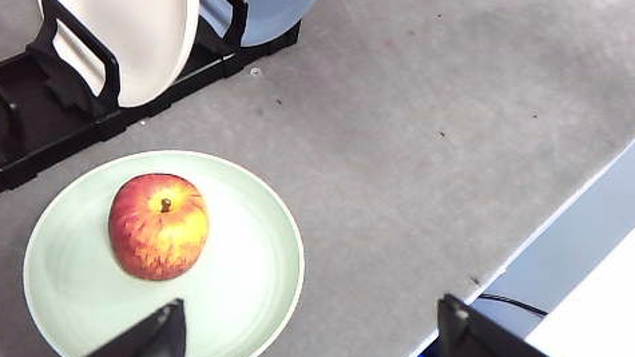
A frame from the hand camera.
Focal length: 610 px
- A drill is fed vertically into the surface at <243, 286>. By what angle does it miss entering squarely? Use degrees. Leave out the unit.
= 3
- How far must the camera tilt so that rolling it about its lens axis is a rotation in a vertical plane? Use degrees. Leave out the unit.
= 53
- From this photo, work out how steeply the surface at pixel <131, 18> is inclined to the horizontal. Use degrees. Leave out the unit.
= 65
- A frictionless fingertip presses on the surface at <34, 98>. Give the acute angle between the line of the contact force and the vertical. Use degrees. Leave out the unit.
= 1
